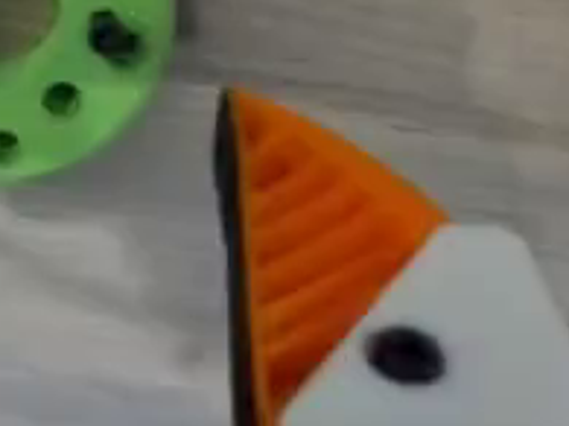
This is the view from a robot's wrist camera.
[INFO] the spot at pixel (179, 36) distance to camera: 26 centimetres
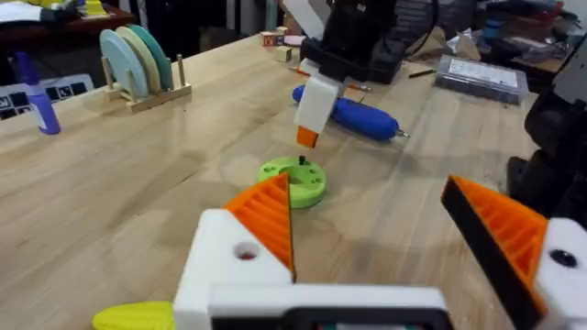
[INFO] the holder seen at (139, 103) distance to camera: 57 centimetres
